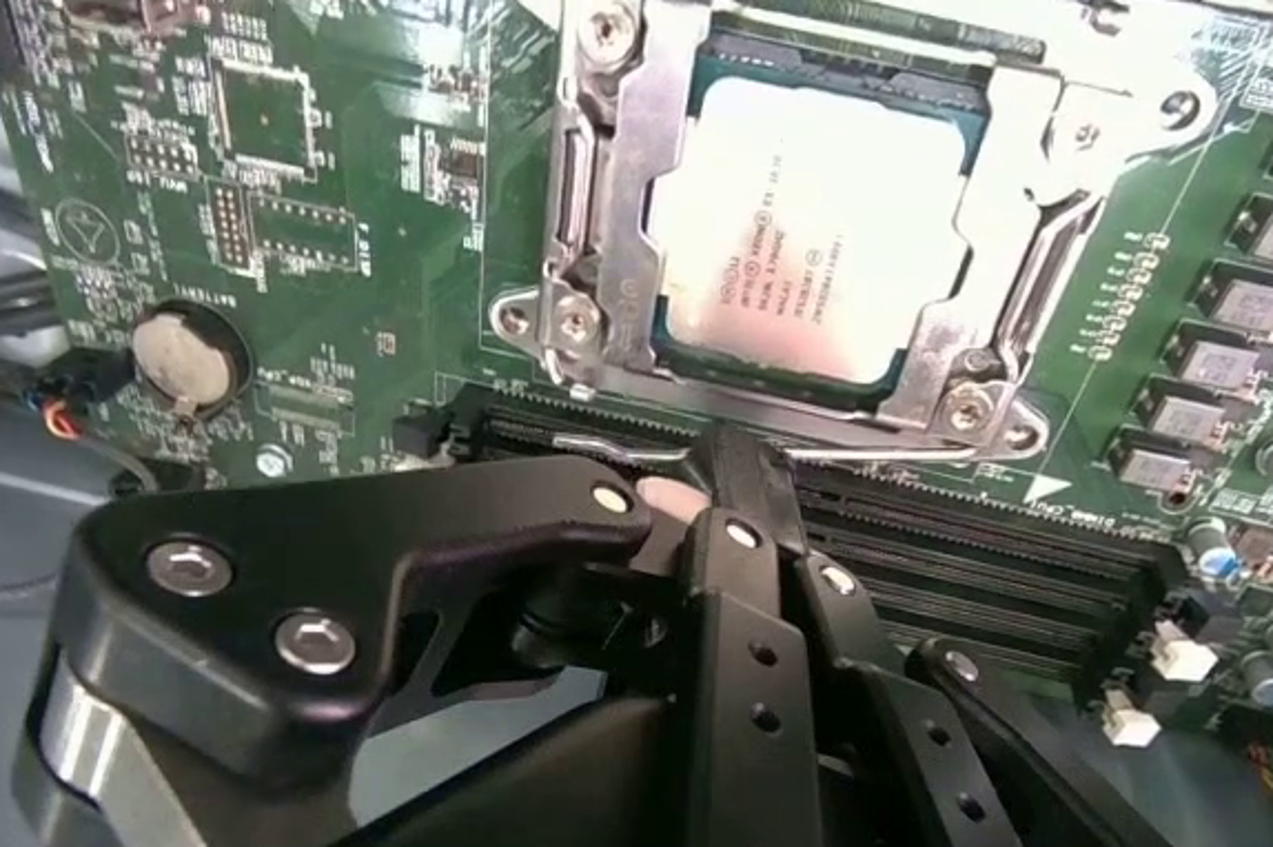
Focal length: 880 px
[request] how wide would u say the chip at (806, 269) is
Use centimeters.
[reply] 4.9
